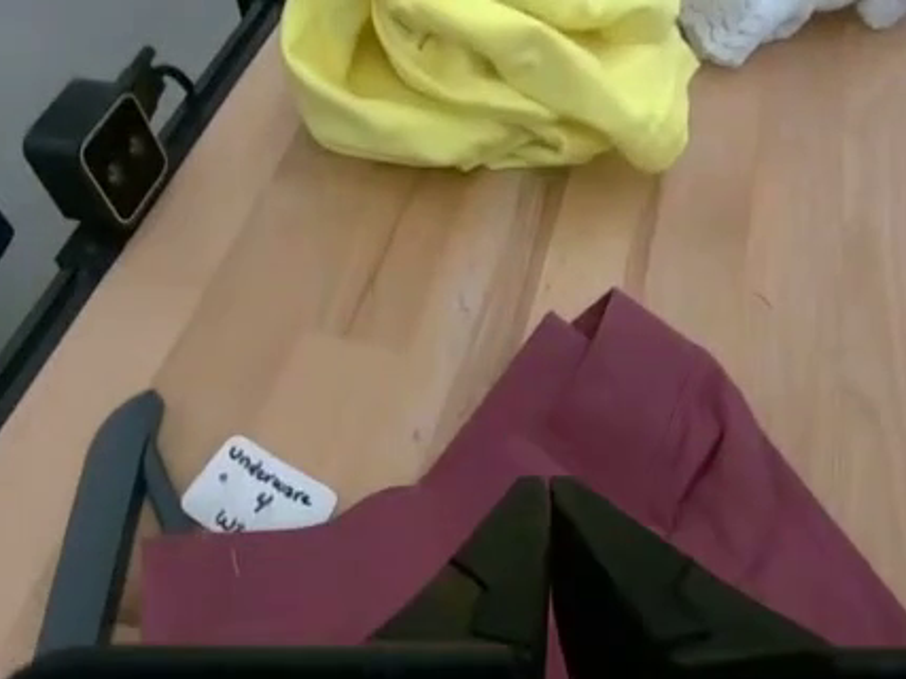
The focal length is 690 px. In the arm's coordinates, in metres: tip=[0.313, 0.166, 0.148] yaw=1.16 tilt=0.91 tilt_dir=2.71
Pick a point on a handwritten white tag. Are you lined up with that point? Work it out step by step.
Handwritten white tag: at (264, 489)
Going straight down, the gripper lands at: (496, 666)
Offset right in the image ≈ -0.087 m
Offset up in the image ≈ 0.060 m
Image right, in the arm's axes = (cos(yaw), sin(yaw)) = (cos(1.16), sin(1.16)) = (0.399, 0.917)
Image up, in the arm's axes = (-sin(yaw), cos(yaw)) = (-0.917, 0.399)
Move = offset right × image right + offset up × image up = -0.087 × (0.399, 0.917) + 0.060 × (-0.917, 0.399) = (-0.090, -0.056) m
New position = tip + move = (0.313, 0.166) + (-0.090, -0.056) = (0.223, 0.110) m
Length of the move = √((-0.090)² + (-0.056)²) = 0.106 m
Lined up (within 0.02 m)? 0.106 ≥ 0.02, so no
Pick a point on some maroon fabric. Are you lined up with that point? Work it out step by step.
Maroon fabric: at (646, 459)
Going straight down, the gripper lands at: (496, 666)
Offset right in the image ≈ 0.058 m
Offset up in the image ≈ 0.072 m
Image right, in the arm's axes = (cos(yaw), sin(yaw)) = (cos(1.16), sin(1.16)) = (0.399, 0.917)
Image up, in the arm's axes = (-sin(yaw), cos(yaw)) = (-0.917, 0.399)
Move = offset right × image right + offset up × image up = 0.058 × (0.399, 0.917) + 0.072 × (-0.917, 0.399) = (-0.043, 0.082) m
New position = tip + move = (0.313, 0.166) + (-0.043, 0.082) = (0.270, 0.248) m
Length of the move = √((-0.043)² + 0.082²) = 0.093 m
Lined up (within 0.02 m)? 0.093 ≥ 0.02, so no
